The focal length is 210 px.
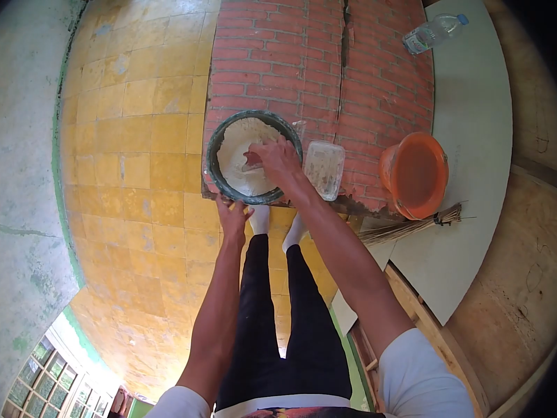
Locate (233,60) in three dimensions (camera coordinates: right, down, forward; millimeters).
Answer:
(-119, -444, 515)

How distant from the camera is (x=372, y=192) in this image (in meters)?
0.692

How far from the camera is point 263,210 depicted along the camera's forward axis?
1024 millimetres

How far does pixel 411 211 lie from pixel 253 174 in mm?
490

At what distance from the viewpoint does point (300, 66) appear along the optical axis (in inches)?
21.36

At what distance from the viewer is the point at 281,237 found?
1140 mm

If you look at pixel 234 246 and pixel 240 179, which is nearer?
pixel 234 246

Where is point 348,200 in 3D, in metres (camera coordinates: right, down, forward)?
(0.235, -0.030, 0.688)

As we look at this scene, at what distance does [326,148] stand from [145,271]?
127.4 cm

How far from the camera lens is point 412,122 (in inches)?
24.23

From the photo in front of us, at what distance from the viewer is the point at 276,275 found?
1.265m

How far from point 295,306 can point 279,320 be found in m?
0.748

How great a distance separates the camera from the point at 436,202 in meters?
0.573

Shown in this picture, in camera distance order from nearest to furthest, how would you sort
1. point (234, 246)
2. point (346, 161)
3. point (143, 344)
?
point (234, 246) → point (346, 161) → point (143, 344)

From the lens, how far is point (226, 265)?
0.423 meters

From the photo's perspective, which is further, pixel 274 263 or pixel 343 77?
pixel 274 263

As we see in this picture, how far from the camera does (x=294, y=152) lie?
1.524 feet

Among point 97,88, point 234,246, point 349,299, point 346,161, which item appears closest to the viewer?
point 349,299

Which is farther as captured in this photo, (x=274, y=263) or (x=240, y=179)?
(x=274, y=263)

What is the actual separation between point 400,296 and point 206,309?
80.3 centimetres

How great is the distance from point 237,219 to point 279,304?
3.393 feet

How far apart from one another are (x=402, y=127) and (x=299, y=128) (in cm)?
37.6

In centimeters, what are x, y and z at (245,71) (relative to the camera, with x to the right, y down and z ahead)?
(-8.5, -40.9, 53.3)
